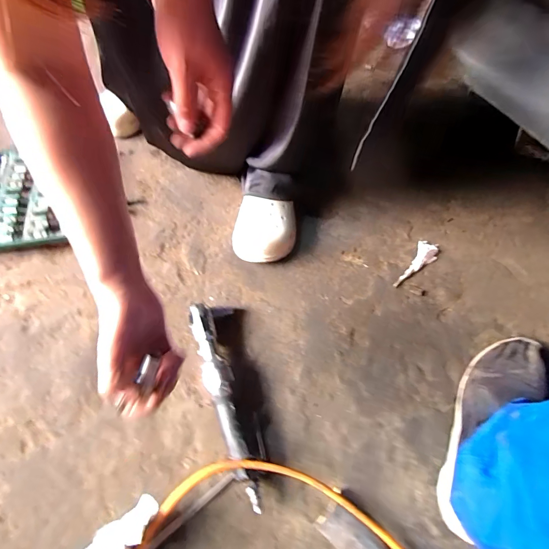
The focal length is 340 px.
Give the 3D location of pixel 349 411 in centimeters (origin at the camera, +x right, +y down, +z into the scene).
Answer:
(10.8, 19.7, 49.4)

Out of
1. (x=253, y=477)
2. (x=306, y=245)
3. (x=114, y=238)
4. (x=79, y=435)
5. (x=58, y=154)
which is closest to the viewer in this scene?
(x=58, y=154)

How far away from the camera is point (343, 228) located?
66.6 cm

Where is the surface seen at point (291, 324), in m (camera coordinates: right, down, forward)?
(0.027, 0.082, 0.559)

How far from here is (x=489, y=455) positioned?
1.253ft

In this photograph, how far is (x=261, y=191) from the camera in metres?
0.600

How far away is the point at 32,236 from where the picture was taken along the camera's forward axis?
0.585m

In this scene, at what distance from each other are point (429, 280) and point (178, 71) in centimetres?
51.4

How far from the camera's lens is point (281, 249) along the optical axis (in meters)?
0.599

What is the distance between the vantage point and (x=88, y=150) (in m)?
0.320

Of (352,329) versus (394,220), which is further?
(394,220)

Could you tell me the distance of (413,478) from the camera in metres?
0.457

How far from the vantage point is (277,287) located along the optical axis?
59.1 cm

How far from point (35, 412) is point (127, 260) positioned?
29.7 cm

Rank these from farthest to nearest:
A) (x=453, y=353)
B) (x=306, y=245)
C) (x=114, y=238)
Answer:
(x=306, y=245) → (x=453, y=353) → (x=114, y=238)

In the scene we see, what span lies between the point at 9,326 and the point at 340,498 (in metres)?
0.535

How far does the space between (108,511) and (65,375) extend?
7.54 inches

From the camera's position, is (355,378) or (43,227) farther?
(43,227)

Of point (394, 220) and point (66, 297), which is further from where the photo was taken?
point (394, 220)

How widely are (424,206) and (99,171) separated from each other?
0.618 metres

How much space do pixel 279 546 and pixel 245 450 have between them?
0.383 ft

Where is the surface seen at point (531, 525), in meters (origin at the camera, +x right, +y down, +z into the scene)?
(0.238, 0.232, 0.317)

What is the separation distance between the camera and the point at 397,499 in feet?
1.458
